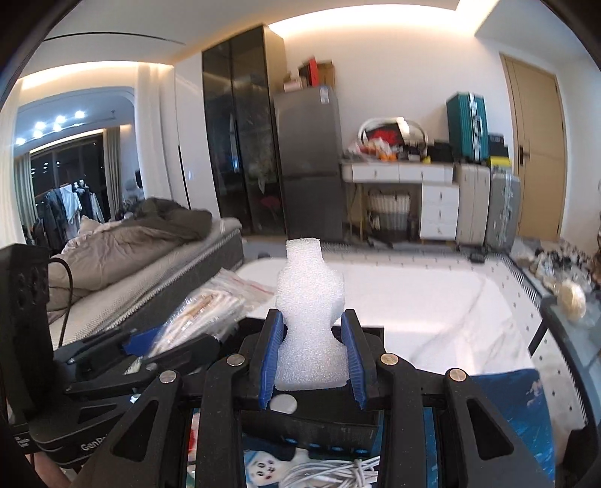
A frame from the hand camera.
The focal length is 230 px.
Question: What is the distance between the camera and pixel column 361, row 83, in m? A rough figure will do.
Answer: 1.7

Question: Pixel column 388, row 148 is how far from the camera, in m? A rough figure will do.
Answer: 1.6

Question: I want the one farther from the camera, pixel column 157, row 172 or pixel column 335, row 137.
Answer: pixel column 157, row 172

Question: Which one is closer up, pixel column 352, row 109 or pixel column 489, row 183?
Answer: pixel column 489, row 183

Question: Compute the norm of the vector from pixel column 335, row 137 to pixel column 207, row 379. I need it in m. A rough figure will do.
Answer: 1.8

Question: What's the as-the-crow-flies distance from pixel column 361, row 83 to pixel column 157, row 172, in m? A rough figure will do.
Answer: 2.3

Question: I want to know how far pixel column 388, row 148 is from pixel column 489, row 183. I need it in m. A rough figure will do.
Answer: 0.9

